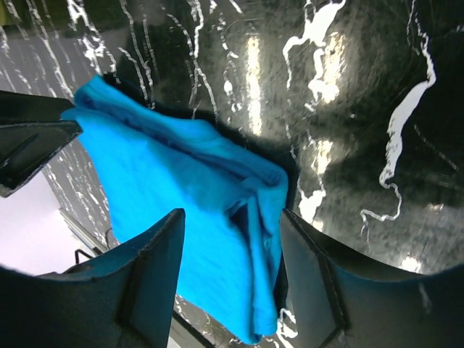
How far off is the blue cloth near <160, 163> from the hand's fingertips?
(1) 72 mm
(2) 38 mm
(1)
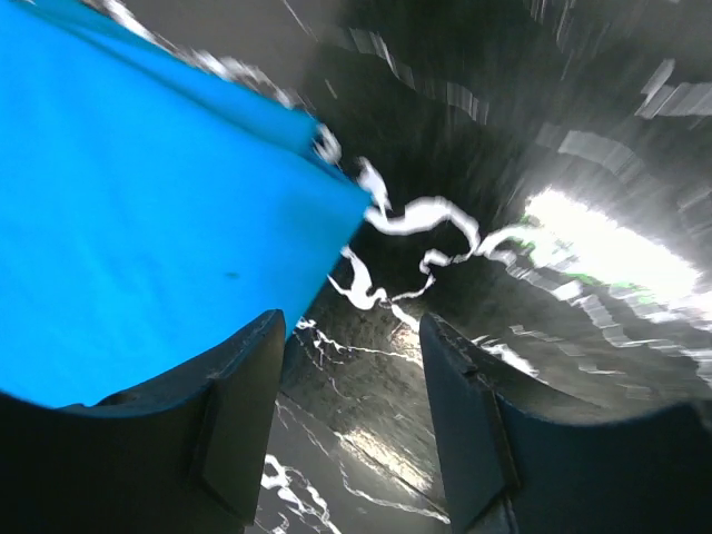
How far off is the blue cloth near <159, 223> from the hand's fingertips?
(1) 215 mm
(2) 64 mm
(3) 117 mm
(3)
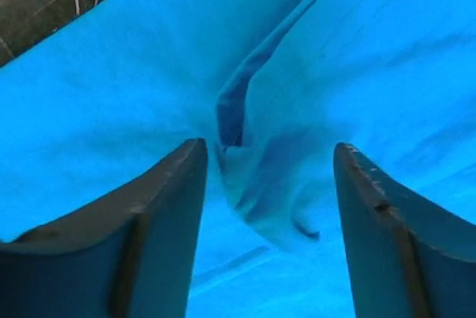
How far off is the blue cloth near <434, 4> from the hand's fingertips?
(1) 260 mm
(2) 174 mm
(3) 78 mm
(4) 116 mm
(3)
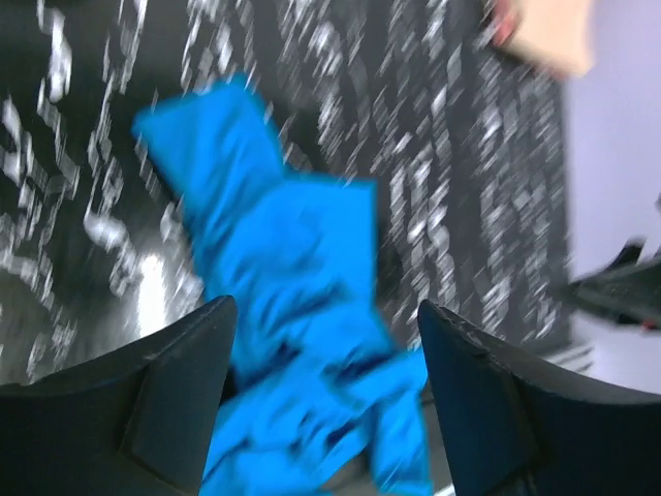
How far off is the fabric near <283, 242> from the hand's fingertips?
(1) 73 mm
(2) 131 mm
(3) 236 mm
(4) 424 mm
(3)
